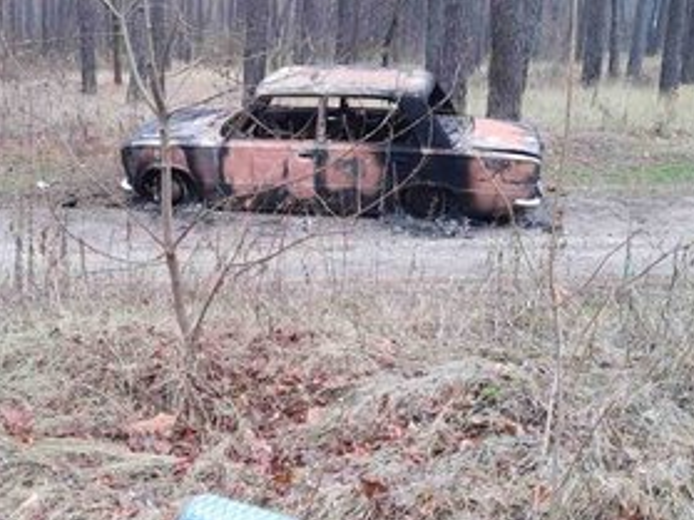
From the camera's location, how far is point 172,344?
18.8 feet

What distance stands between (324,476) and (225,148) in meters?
5.87

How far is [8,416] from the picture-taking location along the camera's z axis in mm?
5088

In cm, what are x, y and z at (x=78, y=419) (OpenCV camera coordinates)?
(-132, 78, 513)

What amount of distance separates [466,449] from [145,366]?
1.79m

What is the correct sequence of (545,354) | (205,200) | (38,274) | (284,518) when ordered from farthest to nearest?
(205,200), (38,274), (545,354), (284,518)

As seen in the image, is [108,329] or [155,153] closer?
[108,329]

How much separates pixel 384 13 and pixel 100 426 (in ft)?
53.1

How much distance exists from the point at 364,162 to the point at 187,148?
65.9 inches

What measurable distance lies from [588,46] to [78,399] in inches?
914

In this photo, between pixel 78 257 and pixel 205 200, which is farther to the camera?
pixel 205 200

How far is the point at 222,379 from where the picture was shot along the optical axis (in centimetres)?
549

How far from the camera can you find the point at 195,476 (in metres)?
4.55

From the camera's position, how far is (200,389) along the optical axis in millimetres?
5305

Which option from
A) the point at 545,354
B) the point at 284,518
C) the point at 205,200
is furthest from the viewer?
the point at 205,200

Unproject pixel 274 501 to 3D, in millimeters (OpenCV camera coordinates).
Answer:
(-298, 1004, 4389)

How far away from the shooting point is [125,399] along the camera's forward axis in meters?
5.33

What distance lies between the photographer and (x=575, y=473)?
14.0ft

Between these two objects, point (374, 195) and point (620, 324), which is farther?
point (374, 195)

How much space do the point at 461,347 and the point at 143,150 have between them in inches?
202

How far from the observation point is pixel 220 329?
6.21 m

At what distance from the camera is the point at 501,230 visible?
32.7ft

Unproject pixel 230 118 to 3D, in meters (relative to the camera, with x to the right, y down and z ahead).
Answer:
(-1.11, -1.35, 10.17)
